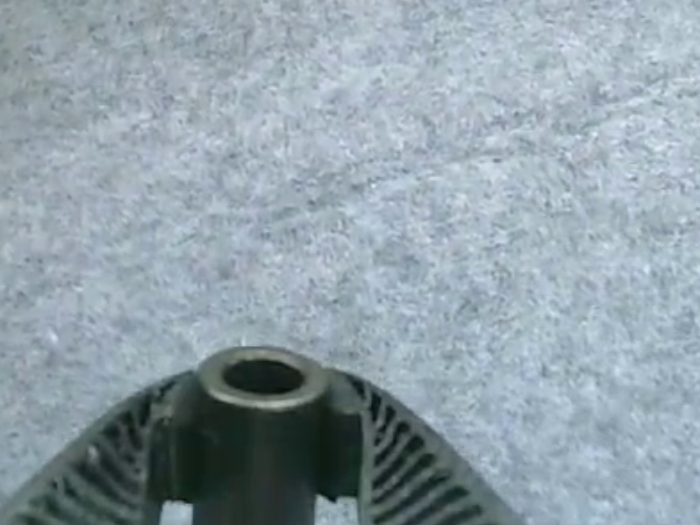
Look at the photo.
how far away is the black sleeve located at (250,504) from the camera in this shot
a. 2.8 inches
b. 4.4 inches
b

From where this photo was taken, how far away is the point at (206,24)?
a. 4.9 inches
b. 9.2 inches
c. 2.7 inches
b

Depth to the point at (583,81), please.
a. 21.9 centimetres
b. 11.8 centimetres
a

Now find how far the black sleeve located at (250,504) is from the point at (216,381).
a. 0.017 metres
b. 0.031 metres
a

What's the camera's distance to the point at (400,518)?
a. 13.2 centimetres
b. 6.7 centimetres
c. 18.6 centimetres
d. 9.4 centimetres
d

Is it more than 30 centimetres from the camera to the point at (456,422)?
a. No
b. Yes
a

